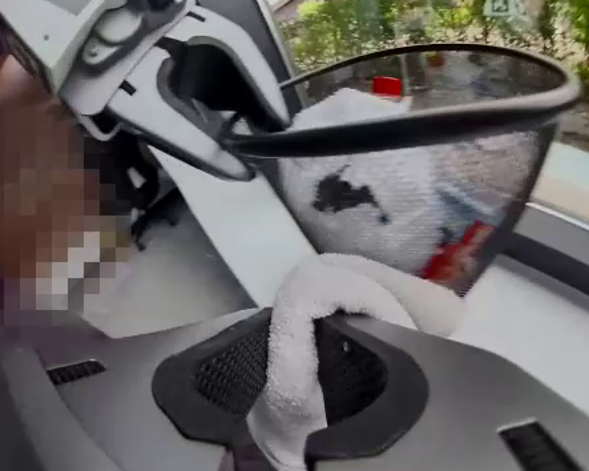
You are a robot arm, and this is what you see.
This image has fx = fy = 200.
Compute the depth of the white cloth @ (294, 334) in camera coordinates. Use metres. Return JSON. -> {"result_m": 0.094}
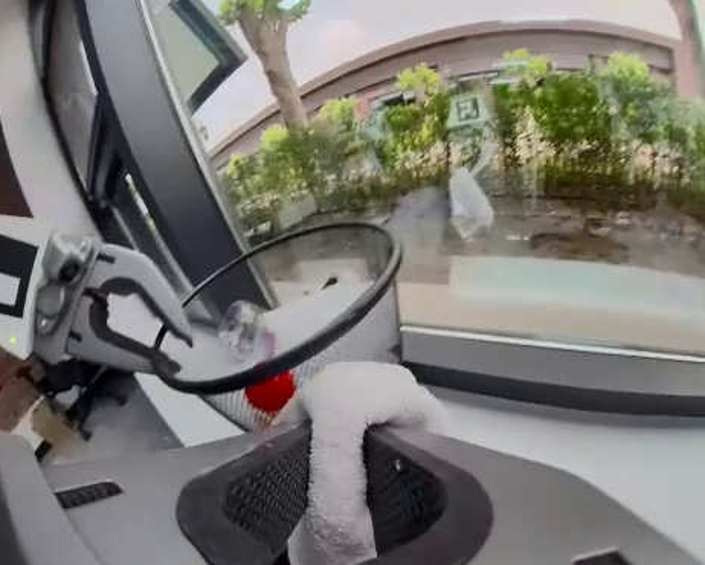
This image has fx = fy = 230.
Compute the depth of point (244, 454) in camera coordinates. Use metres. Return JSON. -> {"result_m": 0.060}
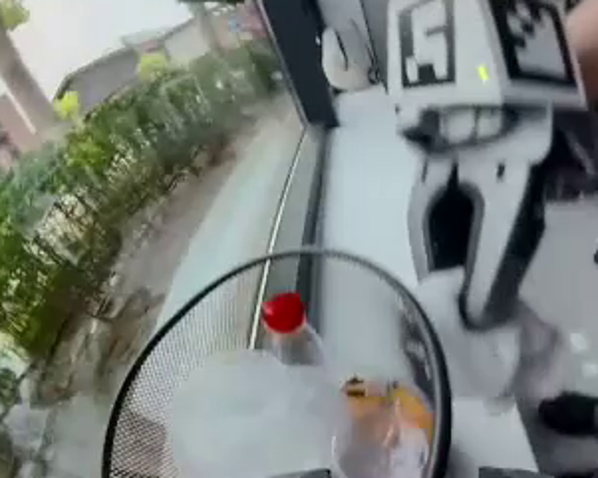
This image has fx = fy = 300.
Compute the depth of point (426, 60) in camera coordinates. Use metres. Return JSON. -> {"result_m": 0.135}
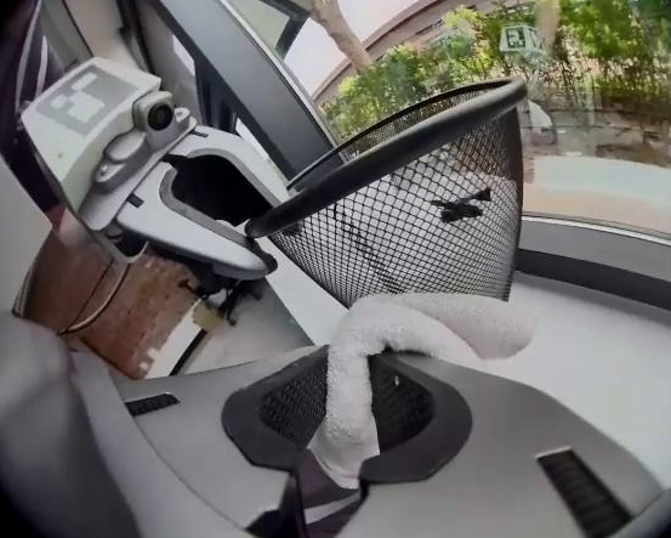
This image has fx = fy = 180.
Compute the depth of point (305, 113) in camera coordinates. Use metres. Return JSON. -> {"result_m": 0.324}
